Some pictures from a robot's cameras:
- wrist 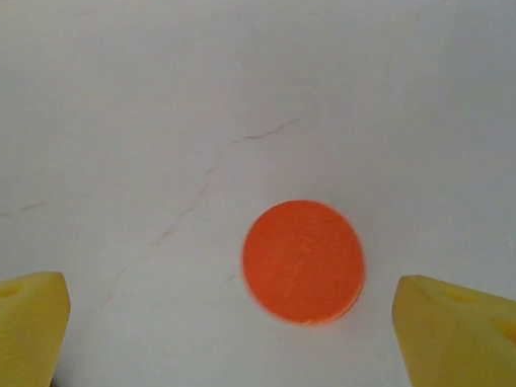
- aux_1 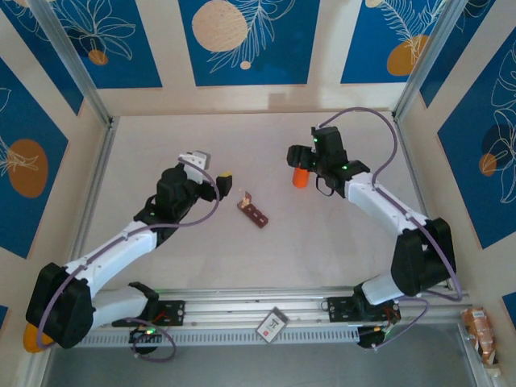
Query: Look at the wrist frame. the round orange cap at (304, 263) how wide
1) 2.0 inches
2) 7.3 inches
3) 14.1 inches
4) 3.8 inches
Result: 1
